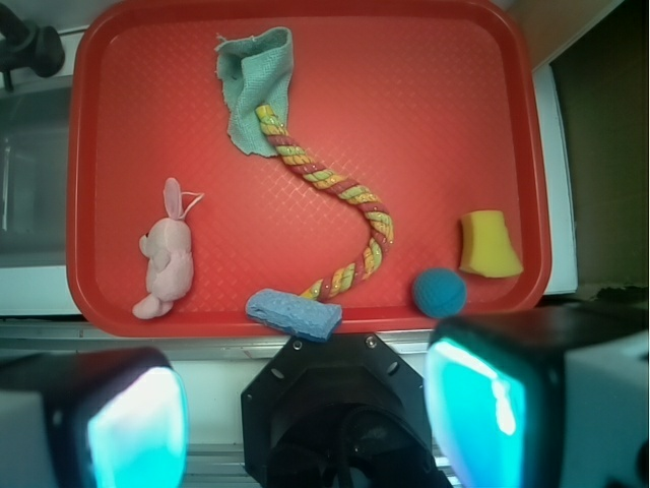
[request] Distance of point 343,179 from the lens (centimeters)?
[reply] roughly 27.8cm
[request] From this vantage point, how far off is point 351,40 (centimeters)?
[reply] roughly 29.1cm
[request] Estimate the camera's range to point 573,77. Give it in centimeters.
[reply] roughly 27.8cm
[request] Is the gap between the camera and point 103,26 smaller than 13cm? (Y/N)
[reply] N
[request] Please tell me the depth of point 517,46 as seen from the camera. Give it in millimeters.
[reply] roughly 281mm
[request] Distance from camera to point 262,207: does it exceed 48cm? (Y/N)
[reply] N
